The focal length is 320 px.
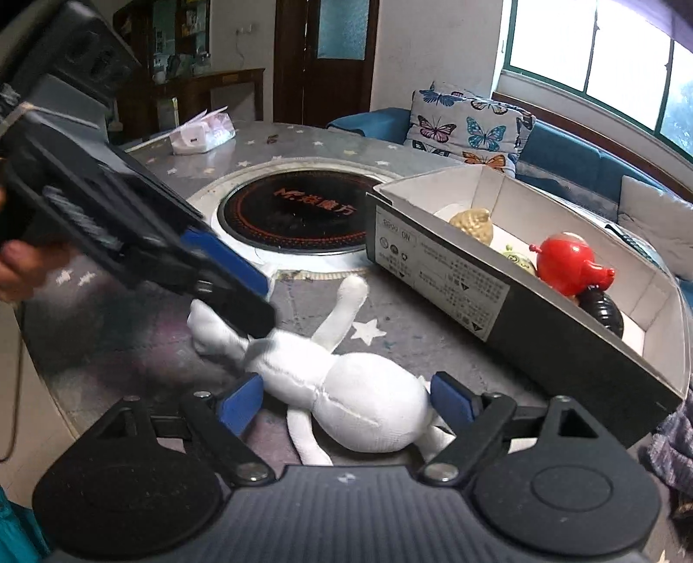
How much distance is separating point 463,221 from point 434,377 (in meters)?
0.136

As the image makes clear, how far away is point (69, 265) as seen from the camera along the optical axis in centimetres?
26.4

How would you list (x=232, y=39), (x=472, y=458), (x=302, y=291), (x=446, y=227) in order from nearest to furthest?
(x=472, y=458)
(x=446, y=227)
(x=302, y=291)
(x=232, y=39)

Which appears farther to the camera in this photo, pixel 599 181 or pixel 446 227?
pixel 599 181

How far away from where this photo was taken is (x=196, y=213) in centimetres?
17.1

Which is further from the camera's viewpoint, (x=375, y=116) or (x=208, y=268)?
(x=375, y=116)

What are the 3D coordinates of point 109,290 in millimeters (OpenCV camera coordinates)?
(-219, -8, 242)

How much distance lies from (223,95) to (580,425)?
3.223m

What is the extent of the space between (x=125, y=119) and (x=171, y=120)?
623 millimetres

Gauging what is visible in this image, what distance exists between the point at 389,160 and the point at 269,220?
0.285 m

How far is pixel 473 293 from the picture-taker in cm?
20.4

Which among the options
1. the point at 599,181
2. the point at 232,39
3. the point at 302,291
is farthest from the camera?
the point at 232,39

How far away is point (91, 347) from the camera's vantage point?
0.193 m

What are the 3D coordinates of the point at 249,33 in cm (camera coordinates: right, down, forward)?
(-79.5, -221.3, 189.4)

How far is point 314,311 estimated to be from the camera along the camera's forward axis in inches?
9.54

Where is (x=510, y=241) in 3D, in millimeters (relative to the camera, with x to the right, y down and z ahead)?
(191, -67, 334)

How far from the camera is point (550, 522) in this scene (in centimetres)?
3.5

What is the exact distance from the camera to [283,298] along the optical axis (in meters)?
0.250

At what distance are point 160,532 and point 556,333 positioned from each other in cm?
20.4

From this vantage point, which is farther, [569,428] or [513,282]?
[513,282]

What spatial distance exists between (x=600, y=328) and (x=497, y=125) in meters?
1.581

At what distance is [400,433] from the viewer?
13.9cm

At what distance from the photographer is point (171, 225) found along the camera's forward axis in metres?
0.161
